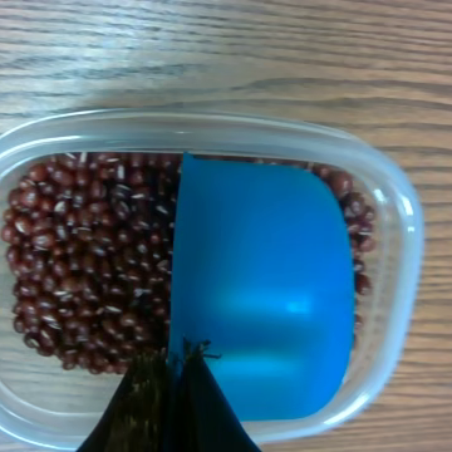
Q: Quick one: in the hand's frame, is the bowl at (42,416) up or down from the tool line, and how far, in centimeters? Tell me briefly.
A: The gripper should go 5.3 centimeters down.
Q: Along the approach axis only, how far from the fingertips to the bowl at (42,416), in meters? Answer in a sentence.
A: In the gripper's forward direction, the gap from the tips to the bowl at (42,416) measures 0.032 meters.
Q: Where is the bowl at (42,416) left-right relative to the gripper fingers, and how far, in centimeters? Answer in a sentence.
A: Centering the tool tip on the bowl at (42,416) calls for a sideways translation of 5.0 centimeters to the left.
